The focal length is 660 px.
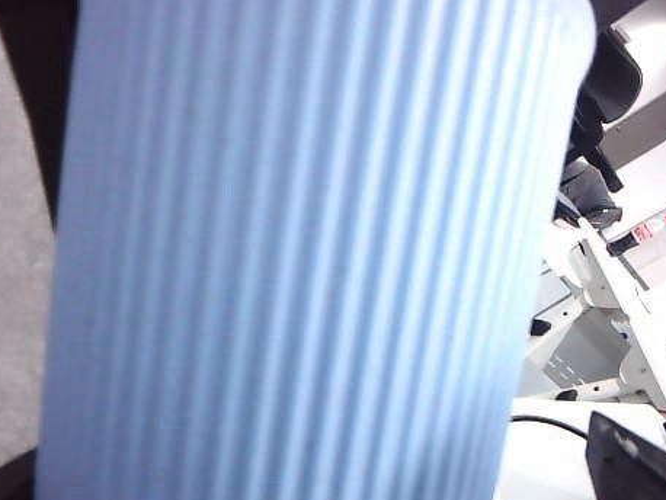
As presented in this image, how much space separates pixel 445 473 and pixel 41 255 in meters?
0.346

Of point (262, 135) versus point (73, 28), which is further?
point (73, 28)

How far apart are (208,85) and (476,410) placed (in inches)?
1.83

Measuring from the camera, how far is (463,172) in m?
0.070

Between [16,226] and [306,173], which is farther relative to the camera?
[16,226]

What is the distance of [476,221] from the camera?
72 millimetres

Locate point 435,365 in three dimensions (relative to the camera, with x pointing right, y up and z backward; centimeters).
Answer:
(1.1, -1.3, -7.1)

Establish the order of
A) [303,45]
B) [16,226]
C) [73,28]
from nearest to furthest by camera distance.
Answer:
[303,45] < [73,28] < [16,226]

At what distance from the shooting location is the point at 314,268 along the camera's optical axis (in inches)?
2.59

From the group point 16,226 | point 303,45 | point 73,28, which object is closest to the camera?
point 303,45

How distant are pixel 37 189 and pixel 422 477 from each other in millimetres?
379

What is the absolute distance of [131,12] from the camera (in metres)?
0.067

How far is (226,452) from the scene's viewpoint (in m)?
0.067

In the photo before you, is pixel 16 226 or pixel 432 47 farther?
pixel 16 226

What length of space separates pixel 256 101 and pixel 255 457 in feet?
0.117

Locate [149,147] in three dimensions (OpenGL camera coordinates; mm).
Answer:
(-18, 10, -66)

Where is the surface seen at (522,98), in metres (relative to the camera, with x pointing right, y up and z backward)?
(0.021, 0.017, -0.073)

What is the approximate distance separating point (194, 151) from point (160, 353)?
0.021 meters

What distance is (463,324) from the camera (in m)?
0.073

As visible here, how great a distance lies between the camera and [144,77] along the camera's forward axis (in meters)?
0.066

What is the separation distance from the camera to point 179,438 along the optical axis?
6.7 cm

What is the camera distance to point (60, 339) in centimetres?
7.5
